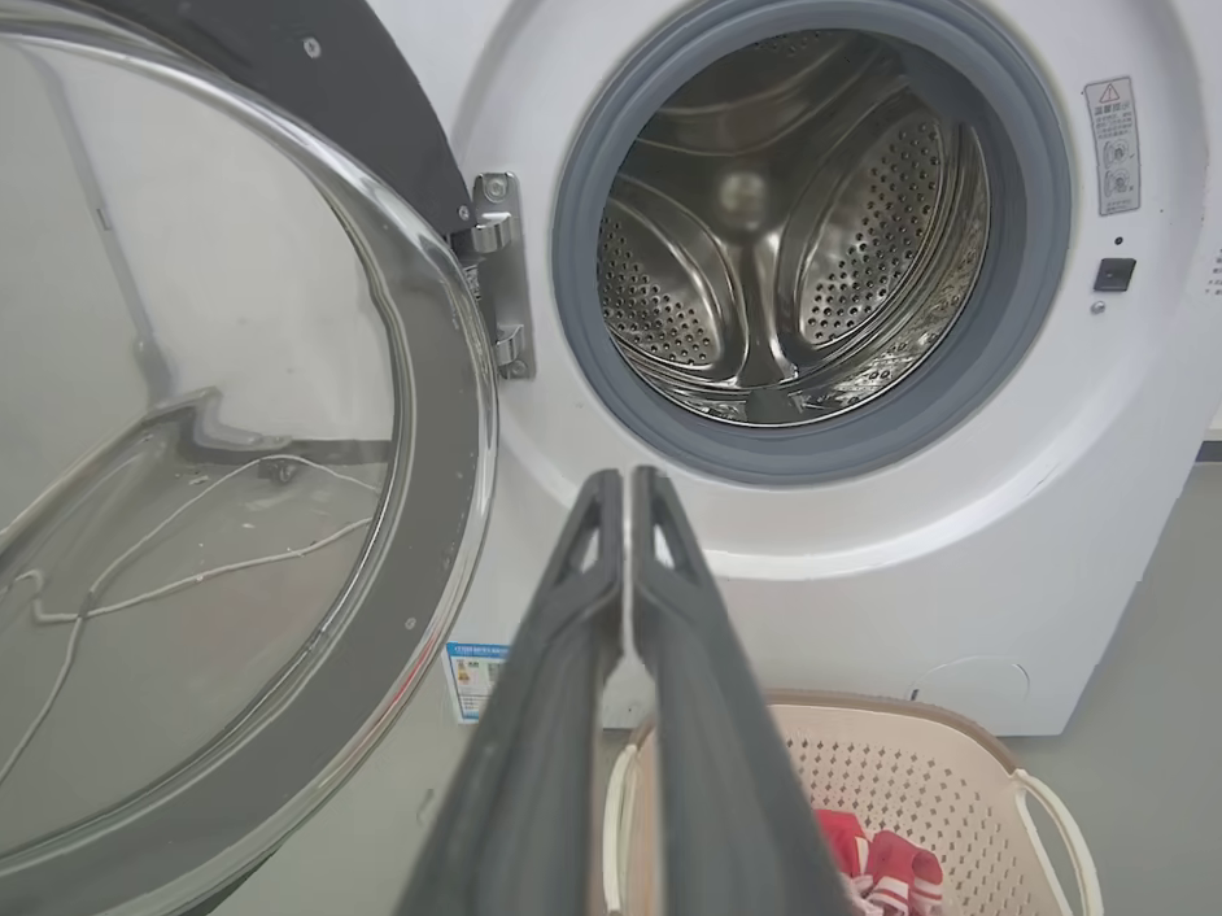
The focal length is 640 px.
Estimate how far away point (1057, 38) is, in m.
0.35
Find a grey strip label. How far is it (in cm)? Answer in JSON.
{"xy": [1108, 95], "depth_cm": 36.8}
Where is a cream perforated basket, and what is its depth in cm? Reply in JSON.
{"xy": [900, 763], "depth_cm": 53.3}
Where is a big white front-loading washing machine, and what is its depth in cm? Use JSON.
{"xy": [308, 270], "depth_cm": 26.6}
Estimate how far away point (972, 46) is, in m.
0.36
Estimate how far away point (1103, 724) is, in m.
0.67
